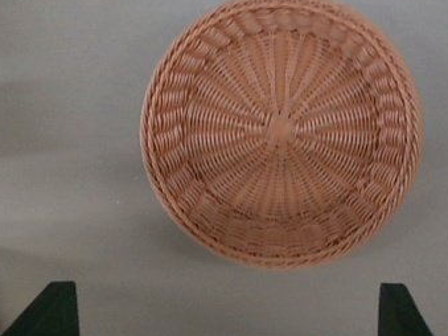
| L/R of the basket at [279, 128] w.r.t. gripper | right |
| fingers to the basket at [279, 128] forward along the gripper's pointing direction (cm) | 41 |
